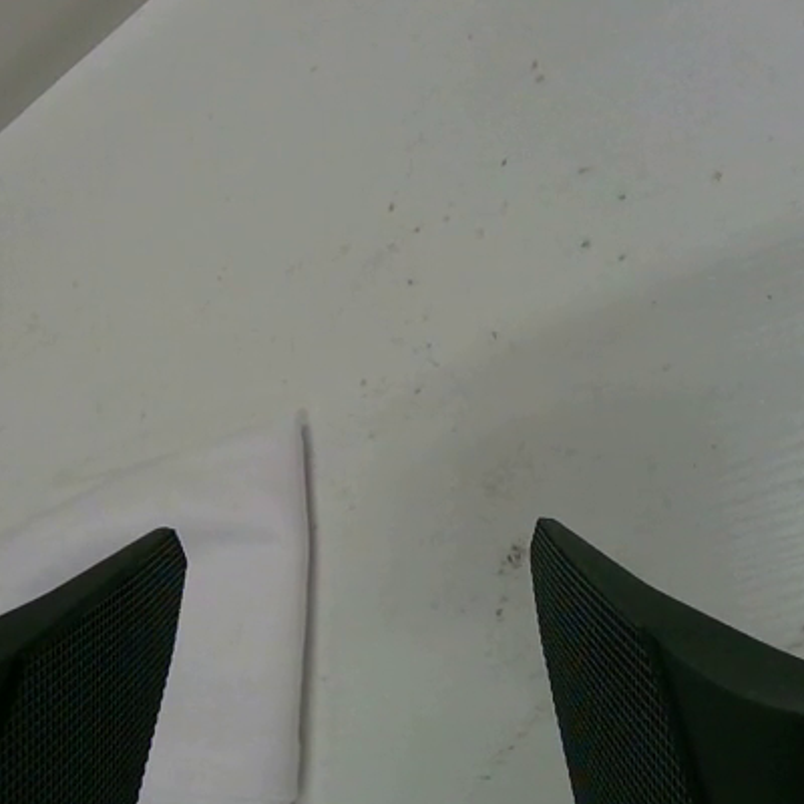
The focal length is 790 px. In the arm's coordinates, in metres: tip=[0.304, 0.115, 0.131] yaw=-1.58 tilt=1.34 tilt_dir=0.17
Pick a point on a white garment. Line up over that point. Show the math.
White garment: at (220, 788)
Where the gripper would land: (597, 623)
Offset right in the image ≈ -0.155 m
Offset up in the image ≈ -0.044 m
Image right, in the arm's axes = (cos(yaw), sin(yaw)) = (cos(-1.58), sin(-1.58)) = (-0.009, -1.000)
Image up, in the arm's axes = (-sin(yaw), cos(yaw)) = (1.000, -0.009)
Move = offset right × image right + offset up × image up = -0.155 × (-0.009, -1.000) + (-0.044) × (1.000, -0.009) = (-0.043, 0.155) m
Target = tip + move = (0.304, 0.115) + (-0.043, 0.155) = (0.261, 0.270) m
Length of the move = √((-0.043)² + 0.155²) = 0.161 m
Lined up to begin with (within 0.02 m)? 0.161 ≥ 0.02, so no
